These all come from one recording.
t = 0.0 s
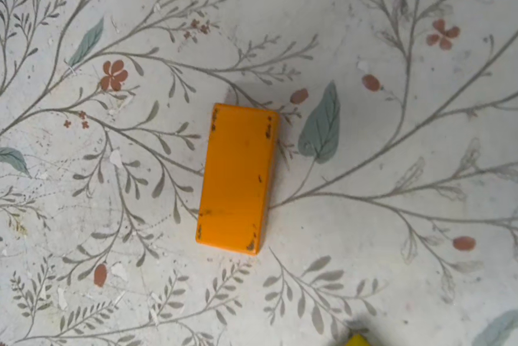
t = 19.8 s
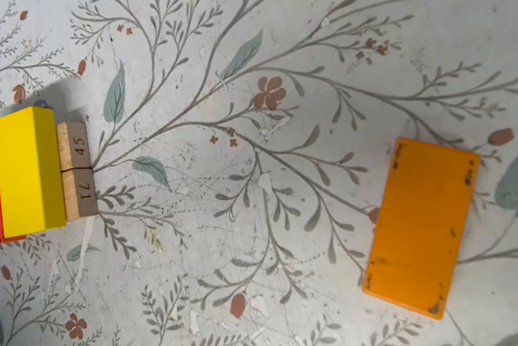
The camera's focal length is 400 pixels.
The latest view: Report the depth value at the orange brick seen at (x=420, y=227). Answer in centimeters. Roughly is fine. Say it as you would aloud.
Fifteen centimetres
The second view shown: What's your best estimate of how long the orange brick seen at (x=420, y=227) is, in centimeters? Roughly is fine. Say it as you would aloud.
Six centimetres
